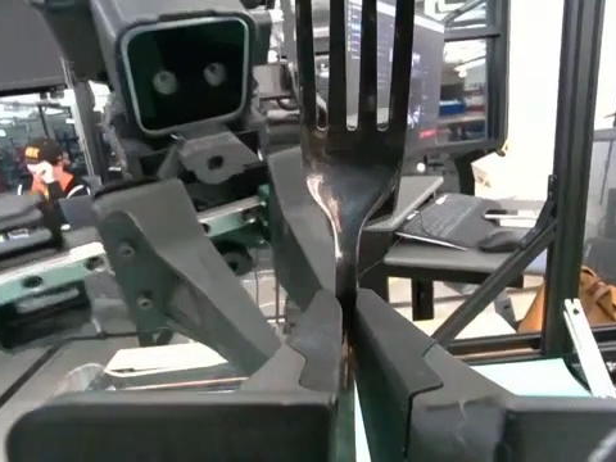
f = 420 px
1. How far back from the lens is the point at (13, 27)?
2.88 meters.
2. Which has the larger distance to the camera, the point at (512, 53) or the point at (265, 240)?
The point at (512, 53).
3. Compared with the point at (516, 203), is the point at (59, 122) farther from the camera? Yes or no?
Yes.
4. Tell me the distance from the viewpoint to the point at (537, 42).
3.11 meters.
